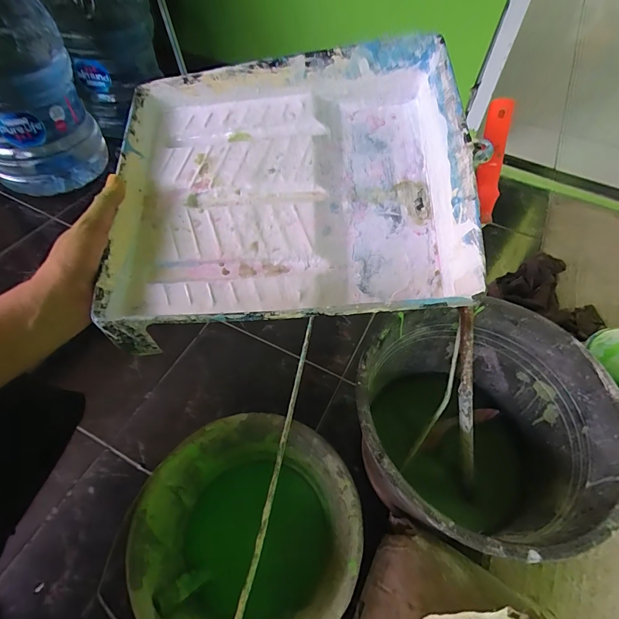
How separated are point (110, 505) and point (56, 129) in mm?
741

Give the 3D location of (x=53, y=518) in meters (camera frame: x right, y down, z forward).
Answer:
(-0.389, 0.318, 0.558)

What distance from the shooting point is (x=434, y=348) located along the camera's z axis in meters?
0.594

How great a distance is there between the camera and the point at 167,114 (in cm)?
46.6

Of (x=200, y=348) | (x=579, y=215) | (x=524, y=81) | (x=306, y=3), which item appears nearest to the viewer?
(x=306, y=3)

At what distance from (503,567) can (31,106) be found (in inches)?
46.74

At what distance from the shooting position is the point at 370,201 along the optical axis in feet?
1.283

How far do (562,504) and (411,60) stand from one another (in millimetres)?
532

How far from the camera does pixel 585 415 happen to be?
467 millimetres

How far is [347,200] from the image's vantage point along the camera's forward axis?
39.4 centimetres

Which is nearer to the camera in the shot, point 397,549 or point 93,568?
point 397,549

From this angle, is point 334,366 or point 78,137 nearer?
point 334,366

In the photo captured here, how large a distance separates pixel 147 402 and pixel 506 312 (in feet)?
2.017

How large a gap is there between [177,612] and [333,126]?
56.0 cm

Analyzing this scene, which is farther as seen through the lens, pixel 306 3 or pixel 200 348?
pixel 200 348

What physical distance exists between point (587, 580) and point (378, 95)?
71.9cm

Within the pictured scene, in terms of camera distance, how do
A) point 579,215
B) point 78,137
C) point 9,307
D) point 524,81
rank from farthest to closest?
point 524,81
point 579,215
point 78,137
point 9,307

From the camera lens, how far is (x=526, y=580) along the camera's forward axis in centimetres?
52.6

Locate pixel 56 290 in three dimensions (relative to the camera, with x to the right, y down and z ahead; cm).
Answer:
(-22.6, -1.7, 32.9)

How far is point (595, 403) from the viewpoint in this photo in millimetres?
454

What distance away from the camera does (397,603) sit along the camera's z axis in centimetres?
39.9

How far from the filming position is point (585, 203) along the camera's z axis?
1008mm

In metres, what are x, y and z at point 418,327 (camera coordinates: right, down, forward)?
(0.161, 0.027, 0.542)
